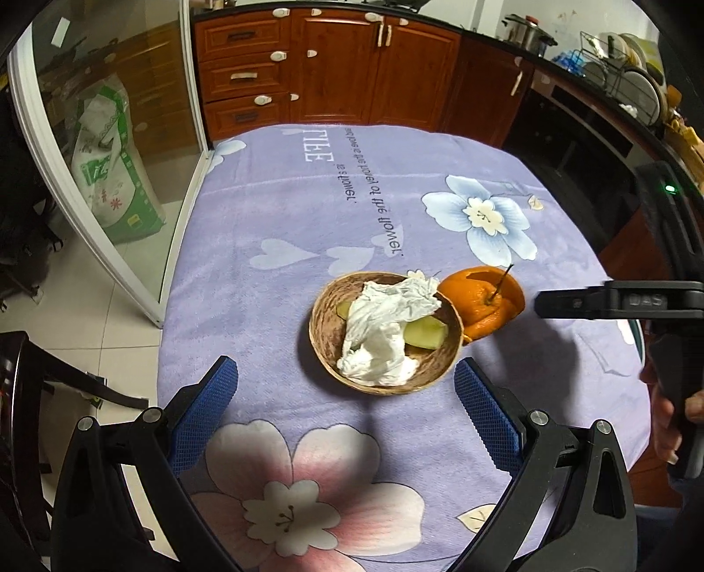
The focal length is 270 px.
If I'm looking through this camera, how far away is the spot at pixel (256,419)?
16.4 cm
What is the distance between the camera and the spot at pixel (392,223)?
28.1 cm
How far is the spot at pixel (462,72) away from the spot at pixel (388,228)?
132.3 cm
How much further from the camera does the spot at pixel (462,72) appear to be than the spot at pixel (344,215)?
65.9 cm
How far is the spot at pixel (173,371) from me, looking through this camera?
17.4 cm
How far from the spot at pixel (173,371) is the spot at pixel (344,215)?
22.1 cm
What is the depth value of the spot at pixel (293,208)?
27.9 cm
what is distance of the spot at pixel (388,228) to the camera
27.6 cm
